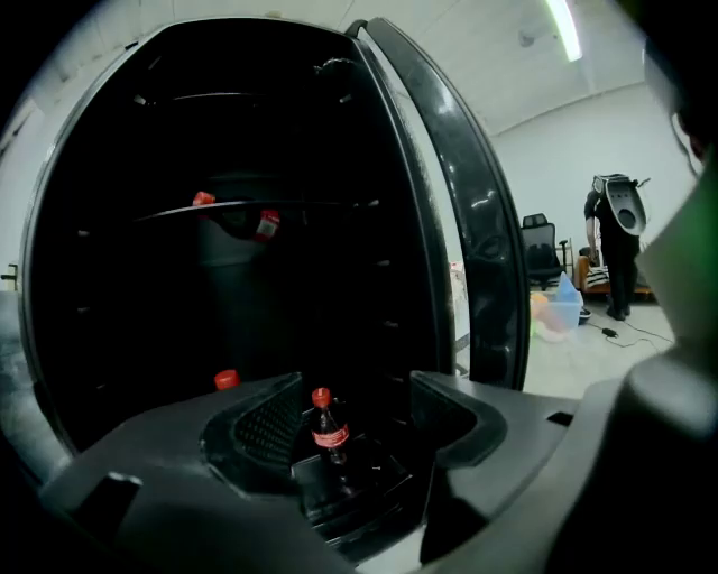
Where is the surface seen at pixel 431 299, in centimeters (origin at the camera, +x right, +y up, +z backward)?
(6.5, -1.1, -14.3)

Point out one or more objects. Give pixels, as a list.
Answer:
- upright soda bottle (329,432)

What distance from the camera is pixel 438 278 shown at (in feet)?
0.468

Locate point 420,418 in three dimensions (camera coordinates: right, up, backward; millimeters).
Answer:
(33, -69, -73)

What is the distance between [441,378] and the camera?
2.82 inches

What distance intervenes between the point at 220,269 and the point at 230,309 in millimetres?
90

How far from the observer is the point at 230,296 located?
0.313 m

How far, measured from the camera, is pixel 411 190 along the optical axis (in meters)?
0.138

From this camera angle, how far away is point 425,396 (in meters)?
0.070

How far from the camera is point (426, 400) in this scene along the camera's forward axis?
0.226 ft

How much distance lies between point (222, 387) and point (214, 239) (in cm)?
30.2

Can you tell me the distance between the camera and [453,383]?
6.3 cm

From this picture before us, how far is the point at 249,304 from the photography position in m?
0.333
